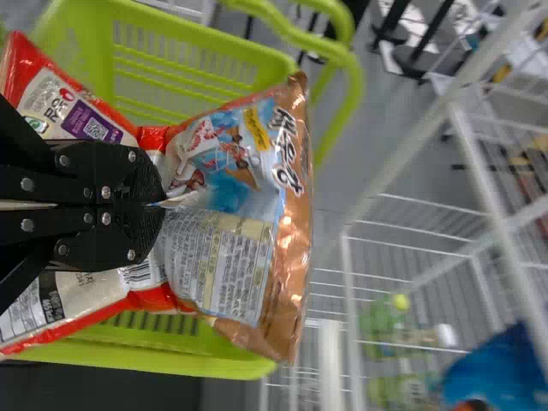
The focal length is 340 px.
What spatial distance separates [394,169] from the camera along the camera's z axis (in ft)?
1.746
